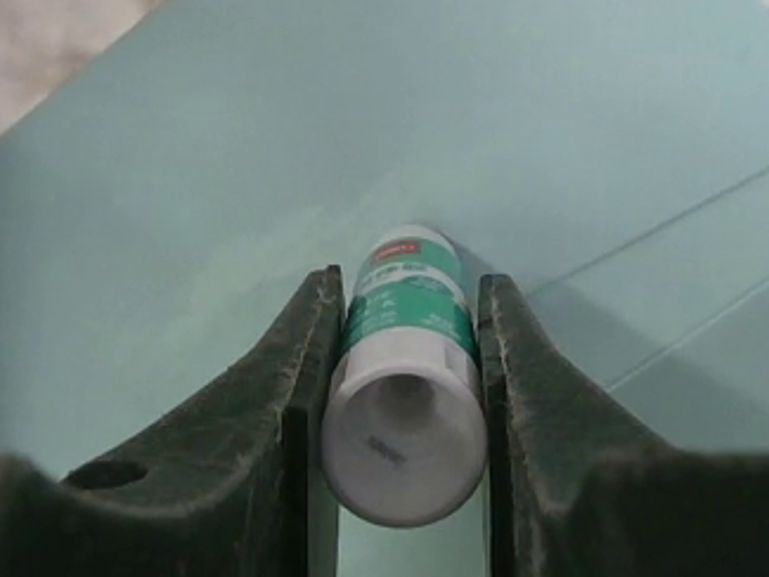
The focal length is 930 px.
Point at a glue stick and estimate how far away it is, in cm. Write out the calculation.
Location: (403, 426)
Opposite edges: (334, 375), (479, 375)
Size in pixels = 479 - 334 = 145 px
Real size ≈ 1.7 cm
Depth = focal length × real size / size in pixels = 930 × 1.7 / 145 = 10.9 cm
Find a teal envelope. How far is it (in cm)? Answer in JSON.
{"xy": [488, 36], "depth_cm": 17.4}
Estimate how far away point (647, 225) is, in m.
0.172
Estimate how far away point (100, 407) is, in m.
0.188
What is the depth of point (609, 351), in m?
0.174
